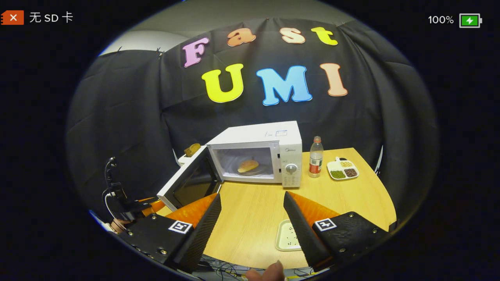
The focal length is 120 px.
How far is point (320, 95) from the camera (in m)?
0.668
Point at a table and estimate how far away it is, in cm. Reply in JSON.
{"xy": [250, 210], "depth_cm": 41.2}
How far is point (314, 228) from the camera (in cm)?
6.3
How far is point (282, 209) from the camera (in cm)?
39.0
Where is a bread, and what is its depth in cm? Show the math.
Pixel: (248, 165)
Endpoints: (237, 170), (257, 161)
Apparent span = √((257 − 237)² + (170 − 161)²) = 22 px
Actual span ≈ 11.7 cm
Depth = focal length × actual span ÷ apparent span = 120 × 11.7 ÷ 22 = 63.8 cm
